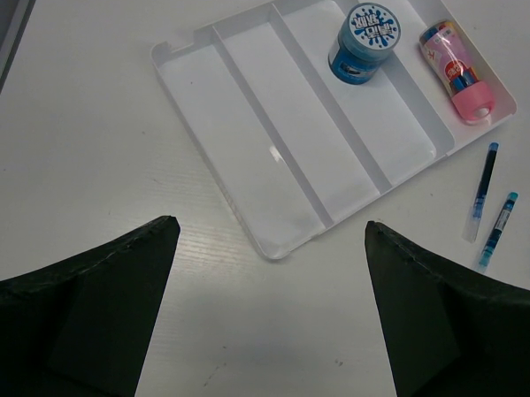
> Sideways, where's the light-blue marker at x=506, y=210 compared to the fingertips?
right by 29 cm
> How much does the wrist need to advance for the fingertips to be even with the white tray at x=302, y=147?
21 cm
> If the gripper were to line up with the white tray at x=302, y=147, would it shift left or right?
right
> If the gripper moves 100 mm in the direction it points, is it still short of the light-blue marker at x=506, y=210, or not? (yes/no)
yes
